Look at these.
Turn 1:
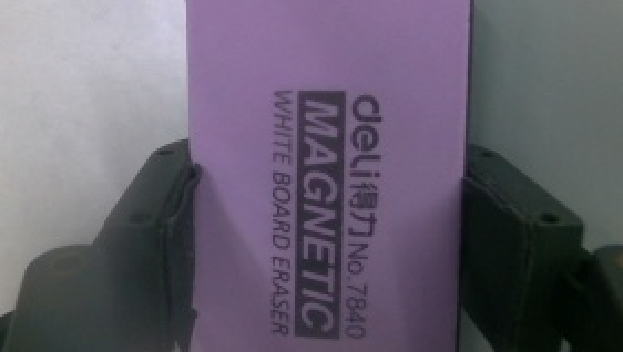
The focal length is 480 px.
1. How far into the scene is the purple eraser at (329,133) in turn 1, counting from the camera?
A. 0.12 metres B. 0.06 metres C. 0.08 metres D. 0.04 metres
C.
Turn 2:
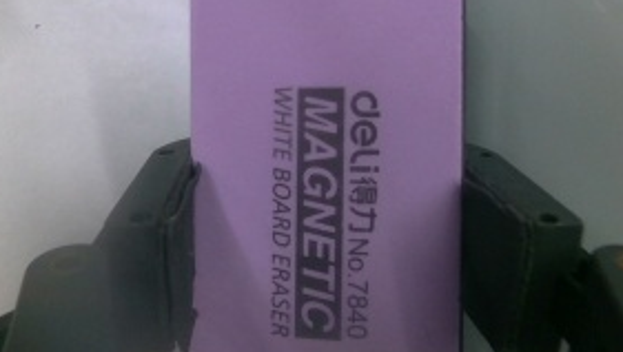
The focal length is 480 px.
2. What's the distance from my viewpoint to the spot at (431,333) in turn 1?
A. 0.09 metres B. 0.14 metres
A.
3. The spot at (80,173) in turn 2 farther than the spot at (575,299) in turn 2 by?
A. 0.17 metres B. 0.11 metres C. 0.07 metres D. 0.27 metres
C.
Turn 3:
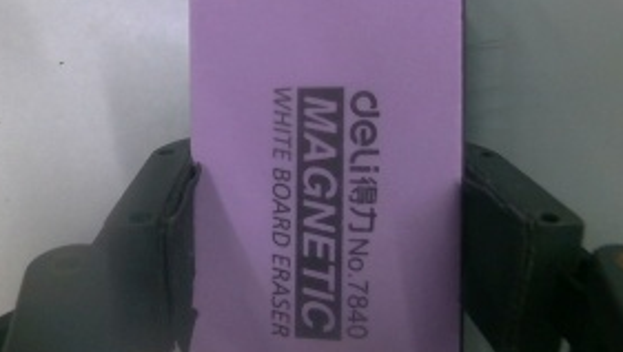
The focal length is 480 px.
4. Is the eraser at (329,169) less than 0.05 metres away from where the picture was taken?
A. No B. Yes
A.
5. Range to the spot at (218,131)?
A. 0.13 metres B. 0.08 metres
B.
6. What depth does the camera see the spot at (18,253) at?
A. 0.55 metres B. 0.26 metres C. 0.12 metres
C.
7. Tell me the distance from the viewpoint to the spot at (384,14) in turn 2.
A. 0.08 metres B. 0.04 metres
A.
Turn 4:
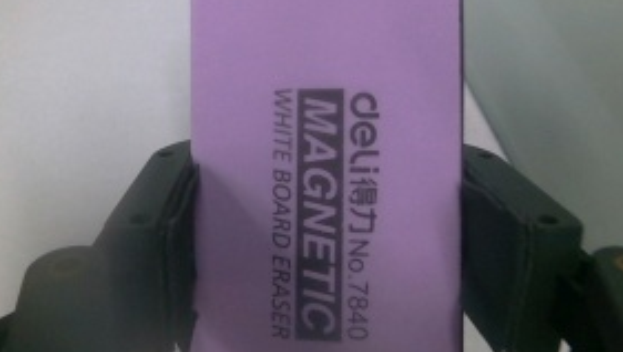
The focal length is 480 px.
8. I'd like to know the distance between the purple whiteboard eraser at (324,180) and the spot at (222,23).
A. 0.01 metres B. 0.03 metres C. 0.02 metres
B.
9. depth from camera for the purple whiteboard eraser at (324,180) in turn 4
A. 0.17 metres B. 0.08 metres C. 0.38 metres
B.
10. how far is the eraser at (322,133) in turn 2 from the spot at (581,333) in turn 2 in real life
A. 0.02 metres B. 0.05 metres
B.
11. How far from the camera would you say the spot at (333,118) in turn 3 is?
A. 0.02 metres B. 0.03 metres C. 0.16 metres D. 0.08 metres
D.
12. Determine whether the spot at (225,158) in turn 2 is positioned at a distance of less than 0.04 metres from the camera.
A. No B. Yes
A.
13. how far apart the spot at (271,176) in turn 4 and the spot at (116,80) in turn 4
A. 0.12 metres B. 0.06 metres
A.
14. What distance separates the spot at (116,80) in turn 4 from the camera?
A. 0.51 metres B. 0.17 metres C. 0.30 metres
B.
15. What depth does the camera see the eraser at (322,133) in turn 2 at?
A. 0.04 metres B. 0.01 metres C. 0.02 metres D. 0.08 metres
D.
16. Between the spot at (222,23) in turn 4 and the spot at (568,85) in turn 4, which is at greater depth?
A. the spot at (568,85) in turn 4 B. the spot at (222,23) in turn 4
A.
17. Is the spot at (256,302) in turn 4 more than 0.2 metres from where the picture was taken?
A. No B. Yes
A.
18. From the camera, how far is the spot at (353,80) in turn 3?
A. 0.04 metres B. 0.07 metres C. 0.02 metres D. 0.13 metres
B.
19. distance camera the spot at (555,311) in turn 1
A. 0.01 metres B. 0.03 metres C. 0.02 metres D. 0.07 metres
D.
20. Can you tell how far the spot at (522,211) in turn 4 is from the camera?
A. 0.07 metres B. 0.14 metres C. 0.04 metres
A.
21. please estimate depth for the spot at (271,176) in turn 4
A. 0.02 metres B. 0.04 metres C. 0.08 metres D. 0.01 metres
C.
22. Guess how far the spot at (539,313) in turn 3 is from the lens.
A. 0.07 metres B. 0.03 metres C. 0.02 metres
A.
